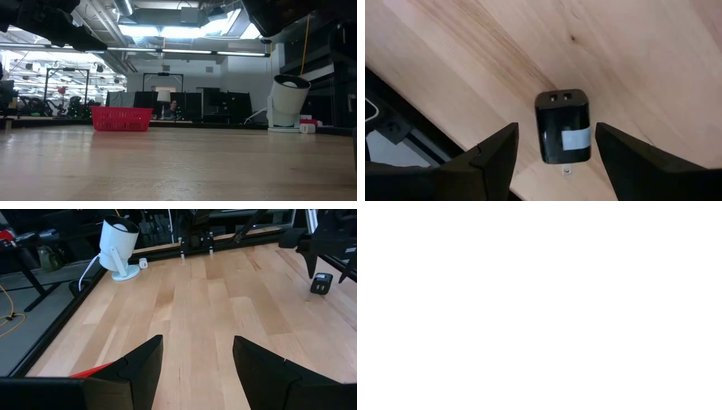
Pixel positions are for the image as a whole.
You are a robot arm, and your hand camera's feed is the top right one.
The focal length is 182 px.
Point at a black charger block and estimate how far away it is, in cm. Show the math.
Location: (563, 133)
Edge pixels: (560, 90), (566, 163)
Size in pixels = √((566 − 560)² + (163 − 90)²) = 73 px
Physical size ≈ 4.6 cm
Depth = focal length × physical size ÷ size in pixels = 182 × 4.6 ÷ 73 = 11.5 cm
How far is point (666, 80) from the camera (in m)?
0.123
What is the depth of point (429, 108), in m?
0.142
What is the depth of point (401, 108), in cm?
13.8
